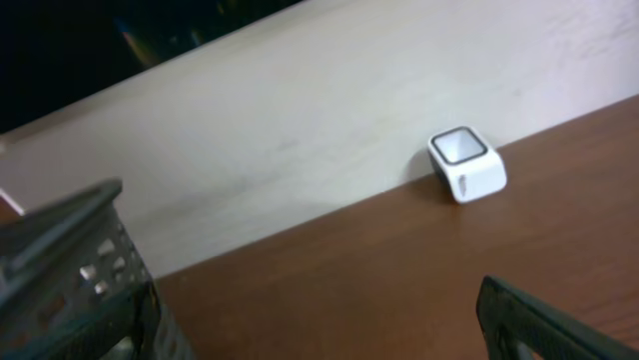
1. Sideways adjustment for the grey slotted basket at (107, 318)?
It's 0.047 m to the left.
